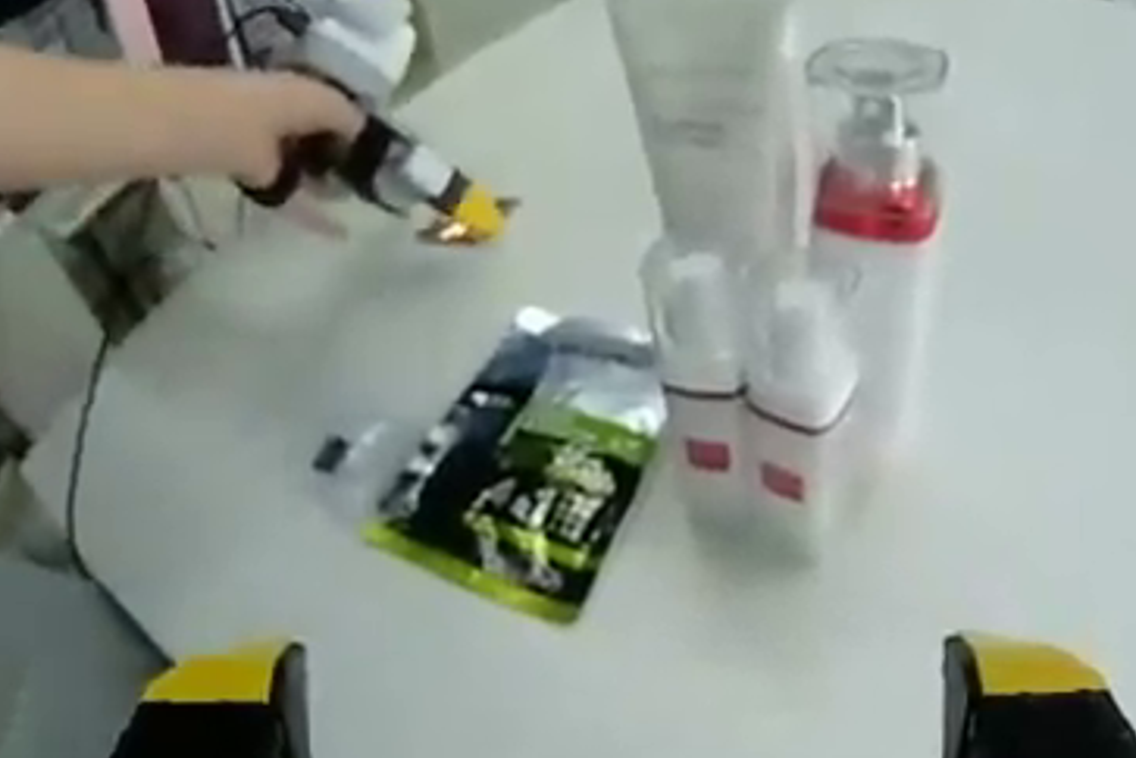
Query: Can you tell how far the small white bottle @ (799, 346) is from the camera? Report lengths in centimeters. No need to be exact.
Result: around 17 centimeters
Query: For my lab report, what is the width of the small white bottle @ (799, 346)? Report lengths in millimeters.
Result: around 28 millimeters
